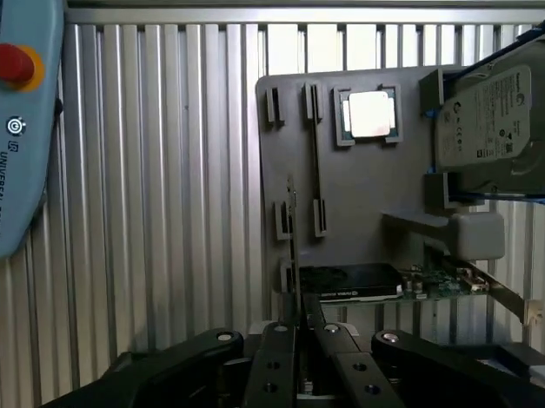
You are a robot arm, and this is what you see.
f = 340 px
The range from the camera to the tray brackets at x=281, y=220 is 33.3cm.
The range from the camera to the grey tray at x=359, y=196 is 34.5cm.
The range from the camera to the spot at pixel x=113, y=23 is 33.7cm.
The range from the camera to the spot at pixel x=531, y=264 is 36.4cm.
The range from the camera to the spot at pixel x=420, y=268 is 32.9cm.
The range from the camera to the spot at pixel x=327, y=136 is 34.2cm.
